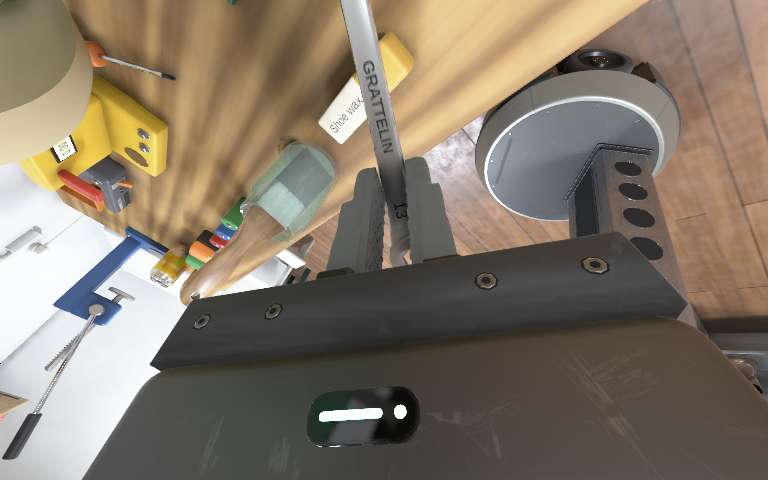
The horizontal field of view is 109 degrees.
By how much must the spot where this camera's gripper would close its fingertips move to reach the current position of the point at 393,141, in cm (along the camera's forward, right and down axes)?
(-1.0, -0.1, -1.7)

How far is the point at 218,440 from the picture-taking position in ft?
0.158

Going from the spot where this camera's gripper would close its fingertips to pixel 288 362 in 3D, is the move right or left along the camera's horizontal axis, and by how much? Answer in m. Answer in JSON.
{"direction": "left", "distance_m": 0.025}

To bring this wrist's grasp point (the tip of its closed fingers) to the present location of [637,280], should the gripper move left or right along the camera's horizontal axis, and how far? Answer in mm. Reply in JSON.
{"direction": "right", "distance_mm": 40}

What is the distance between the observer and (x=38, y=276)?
1.219 meters

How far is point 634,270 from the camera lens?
0.171 feet

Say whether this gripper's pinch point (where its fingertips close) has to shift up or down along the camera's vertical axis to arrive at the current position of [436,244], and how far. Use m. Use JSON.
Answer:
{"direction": "down", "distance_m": 0.034}

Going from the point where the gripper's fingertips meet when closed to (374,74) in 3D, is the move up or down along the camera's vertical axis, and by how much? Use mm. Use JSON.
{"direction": "up", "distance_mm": 43}

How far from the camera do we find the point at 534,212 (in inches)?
42.05

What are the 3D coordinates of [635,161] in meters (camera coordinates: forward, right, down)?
(0.756, 0.684, -0.213)

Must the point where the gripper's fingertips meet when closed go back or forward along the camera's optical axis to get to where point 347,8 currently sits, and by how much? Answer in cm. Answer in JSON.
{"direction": "back", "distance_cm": 3.1}

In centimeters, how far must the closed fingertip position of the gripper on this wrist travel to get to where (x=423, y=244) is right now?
6.9

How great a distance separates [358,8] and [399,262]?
123 millimetres

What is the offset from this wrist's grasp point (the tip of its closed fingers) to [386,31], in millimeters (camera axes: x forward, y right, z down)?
(79, -4, -139)

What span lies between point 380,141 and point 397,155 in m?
0.011

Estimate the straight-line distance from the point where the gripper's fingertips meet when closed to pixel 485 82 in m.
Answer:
0.152

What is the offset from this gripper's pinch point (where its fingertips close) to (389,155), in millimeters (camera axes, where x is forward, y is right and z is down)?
(-7, -3, -11)

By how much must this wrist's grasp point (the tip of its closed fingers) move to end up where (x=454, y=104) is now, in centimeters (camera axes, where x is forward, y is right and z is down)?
(10.6, 5.9, -9.2)

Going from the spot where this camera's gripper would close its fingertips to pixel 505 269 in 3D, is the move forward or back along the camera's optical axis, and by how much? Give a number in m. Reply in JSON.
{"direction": "back", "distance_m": 0.089}
